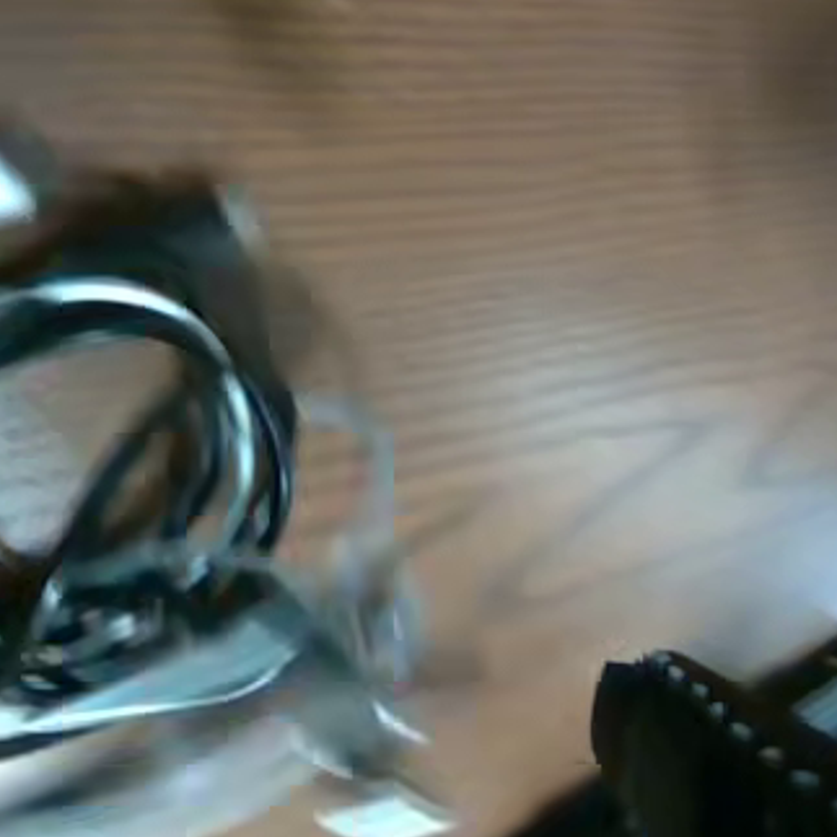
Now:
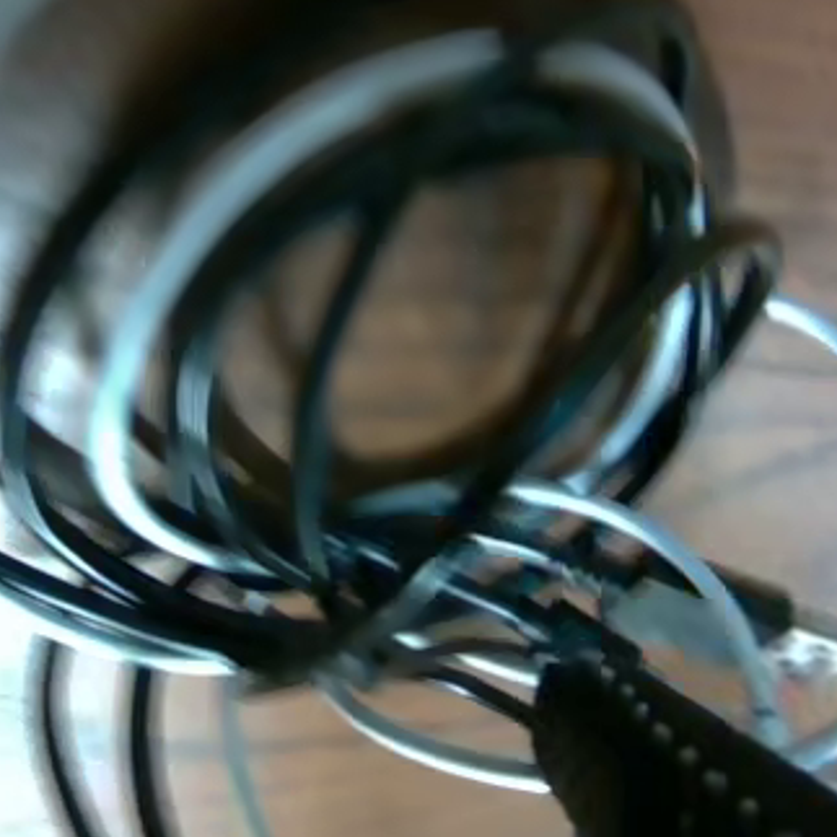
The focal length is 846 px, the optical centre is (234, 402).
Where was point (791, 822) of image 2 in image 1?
on the gripper
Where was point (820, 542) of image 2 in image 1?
[486, 580]
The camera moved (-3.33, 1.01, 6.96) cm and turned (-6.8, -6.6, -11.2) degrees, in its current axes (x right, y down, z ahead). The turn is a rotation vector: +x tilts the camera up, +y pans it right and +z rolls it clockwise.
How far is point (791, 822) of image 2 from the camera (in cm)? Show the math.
In image 1: it moves with the camera, so can't triangulate
Depth ≈ 6.2 cm
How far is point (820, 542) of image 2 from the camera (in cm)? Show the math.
In image 1: (486, 580)
Lens distortion: small
Corrected for the turn = (486, 580) rotated by (6.8, 6.6, 11.2) degrees = (558, 538)
Shift in x = 558 − 820 = -262 px
Pixels from centre = 558 − 234 = 324 px
Depth = (focal length × move right − pixels from centre × move ahead) ÷ shift = (846 × (-3.33) − 324 × 6.96) ÷ (-262) = (-2817.18 − 2255.04) ÷ (-262) = -5072.22 ÷ (-262) = 19.4 cm
